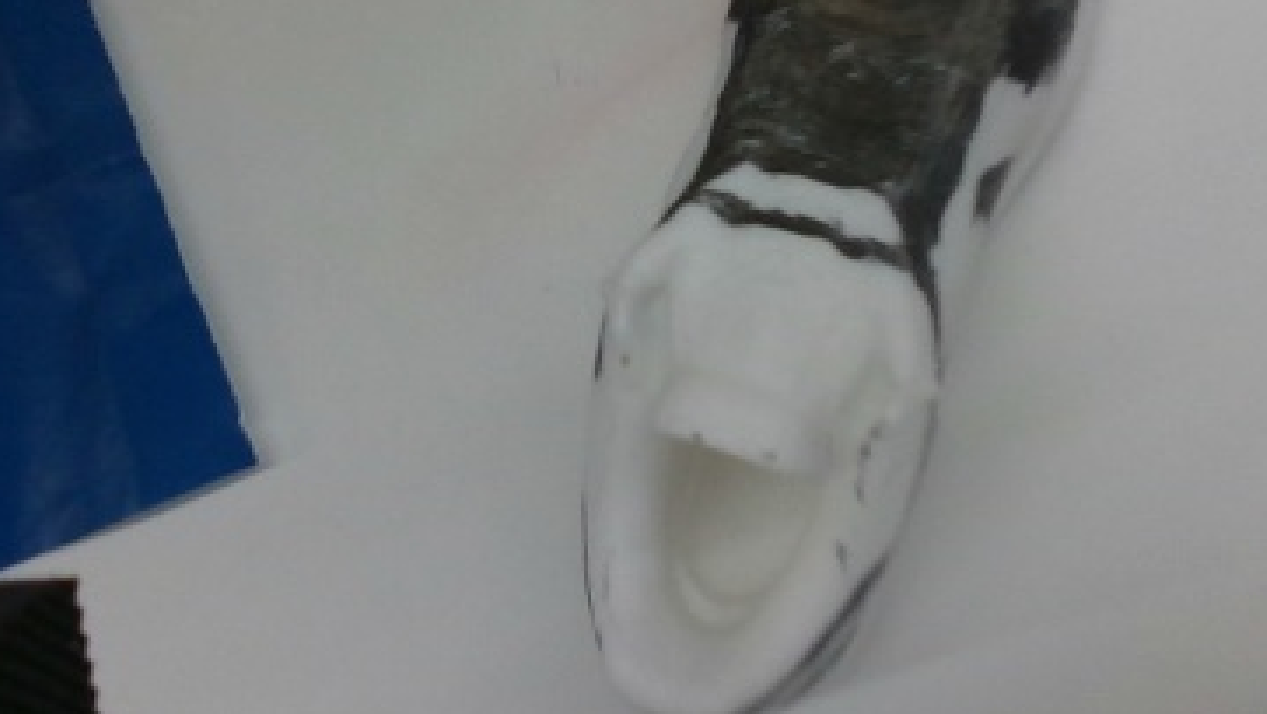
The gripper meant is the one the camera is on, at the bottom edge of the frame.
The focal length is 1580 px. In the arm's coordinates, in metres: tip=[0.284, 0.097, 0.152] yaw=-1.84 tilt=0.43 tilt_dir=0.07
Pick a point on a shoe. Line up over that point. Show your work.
Shoe: at (838, 218)
Going straight down, the gripper lands at: (840, 560)
Error right in the image ≈ 0.000 m
Error up in the image ≈ 0.045 m
Image right, in the arm's axes = (cos(yaw), sin(yaw)) = (cos(-1.84), sin(-1.84)) = (-0.266, -0.964)
Image up, in the arm's axes = (-sin(yaw), cos(yaw)) = (0.964, -0.266)
Move = error right * image right + error up * image up = 0.000 * (-0.266, -0.964) + 0.045 * (0.964, -0.266) = (0.043, -0.012) m
New position = tip + move = (0.284, 0.097) + (0.043, -0.012) = (0.327, 0.085) m
Distance to move = sqrt(0.043^2 + (-0.012)^2) = 0.045 m
Lined up already (within 0.02 m)? 0.045 >= 0.02, so no
